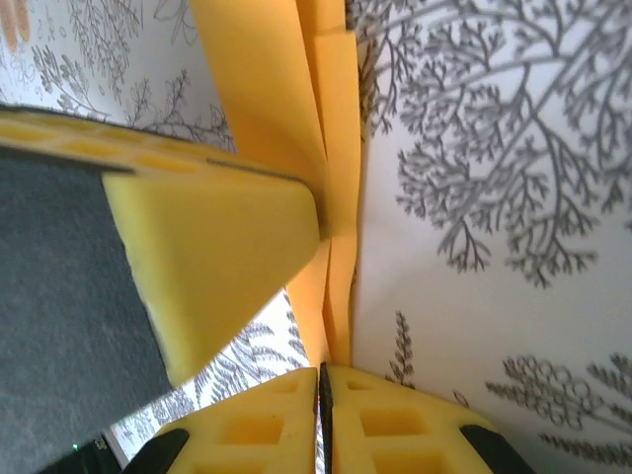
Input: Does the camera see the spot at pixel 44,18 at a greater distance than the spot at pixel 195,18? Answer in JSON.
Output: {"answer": true}
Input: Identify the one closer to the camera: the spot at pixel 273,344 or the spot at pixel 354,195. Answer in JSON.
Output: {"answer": "spot at pixel 354,195"}
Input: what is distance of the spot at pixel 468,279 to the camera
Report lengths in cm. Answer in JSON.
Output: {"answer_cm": 6.4}
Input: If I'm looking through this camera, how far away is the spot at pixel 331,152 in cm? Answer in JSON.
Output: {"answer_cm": 7.7}
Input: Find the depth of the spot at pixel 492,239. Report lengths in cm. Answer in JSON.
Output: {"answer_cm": 6.0}
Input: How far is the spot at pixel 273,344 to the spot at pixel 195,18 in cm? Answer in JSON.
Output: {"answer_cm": 8.8}
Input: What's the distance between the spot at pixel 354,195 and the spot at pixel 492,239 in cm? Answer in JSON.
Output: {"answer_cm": 2.7}
